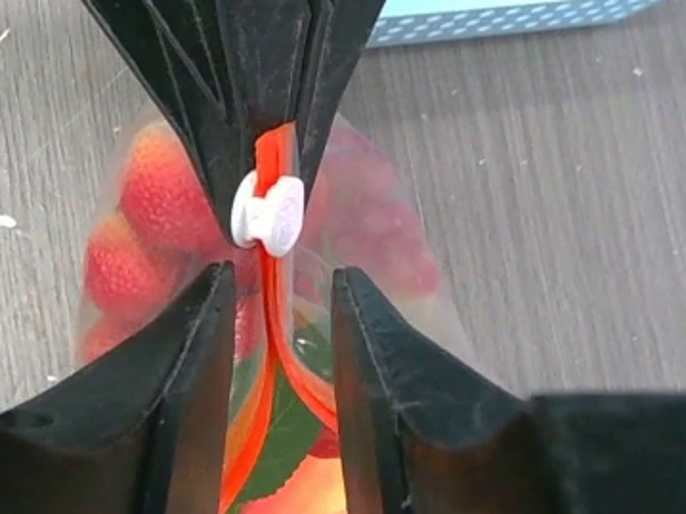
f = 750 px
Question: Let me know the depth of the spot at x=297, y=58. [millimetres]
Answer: 135 millimetres

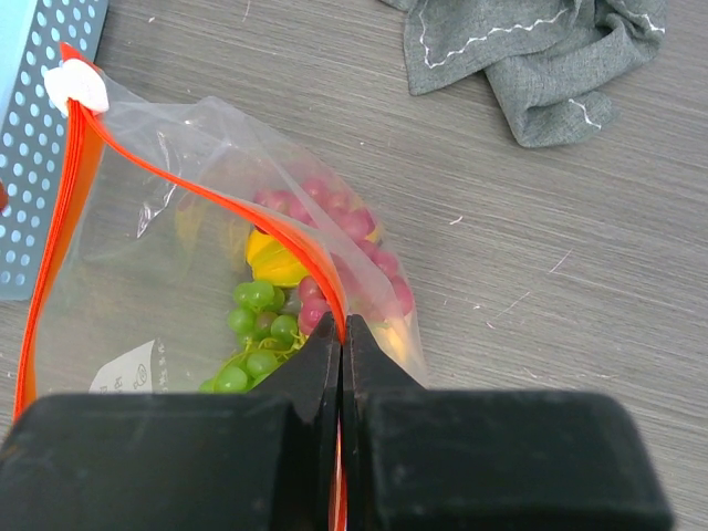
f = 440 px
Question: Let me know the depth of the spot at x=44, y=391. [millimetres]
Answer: 326 millimetres

